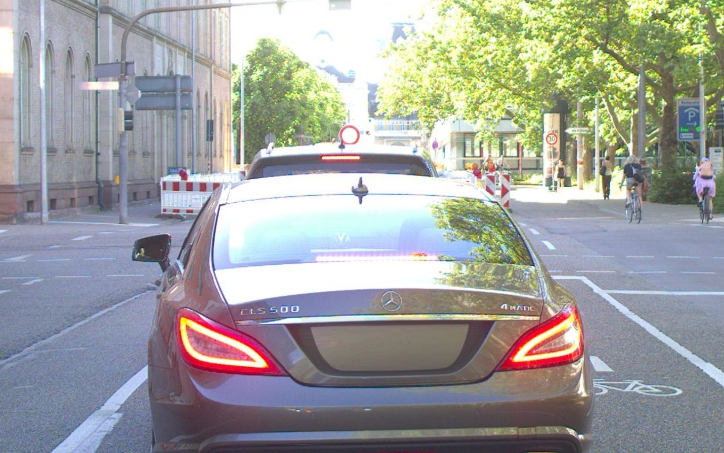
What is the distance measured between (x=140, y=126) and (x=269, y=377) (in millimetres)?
54522

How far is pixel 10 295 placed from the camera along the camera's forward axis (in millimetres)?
23136

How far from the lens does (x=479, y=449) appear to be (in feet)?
24.6

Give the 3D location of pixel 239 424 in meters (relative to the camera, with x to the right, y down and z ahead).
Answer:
(-0.46, 0.74, 7.51)

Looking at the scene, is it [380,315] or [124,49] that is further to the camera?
[124,49]

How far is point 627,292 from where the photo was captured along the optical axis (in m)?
22.4

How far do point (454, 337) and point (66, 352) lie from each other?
349 inches

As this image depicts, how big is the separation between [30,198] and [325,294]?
3955 cm

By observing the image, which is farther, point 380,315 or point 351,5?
point 351,5

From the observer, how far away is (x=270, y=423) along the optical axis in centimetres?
743

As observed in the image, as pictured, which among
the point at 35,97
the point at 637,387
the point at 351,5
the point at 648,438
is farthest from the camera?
the point at 351,5

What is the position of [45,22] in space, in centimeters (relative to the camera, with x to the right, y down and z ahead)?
(-770, -492, 4827)

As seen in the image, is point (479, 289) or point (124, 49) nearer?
point (479, 289)

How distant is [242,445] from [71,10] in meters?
45.2

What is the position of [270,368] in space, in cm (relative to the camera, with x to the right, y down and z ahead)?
(-34, 52, 739)

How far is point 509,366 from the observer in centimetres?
758

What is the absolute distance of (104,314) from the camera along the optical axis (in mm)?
20053

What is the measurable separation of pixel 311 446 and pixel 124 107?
52.0 meters

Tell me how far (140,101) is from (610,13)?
16820 millimetres

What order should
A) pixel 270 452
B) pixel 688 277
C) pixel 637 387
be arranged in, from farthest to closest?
pixel 688 277
pixel 637 387
pixel 270 452

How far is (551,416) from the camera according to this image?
763 cm

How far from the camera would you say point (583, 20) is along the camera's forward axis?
231 ft

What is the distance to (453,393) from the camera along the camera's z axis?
757cm
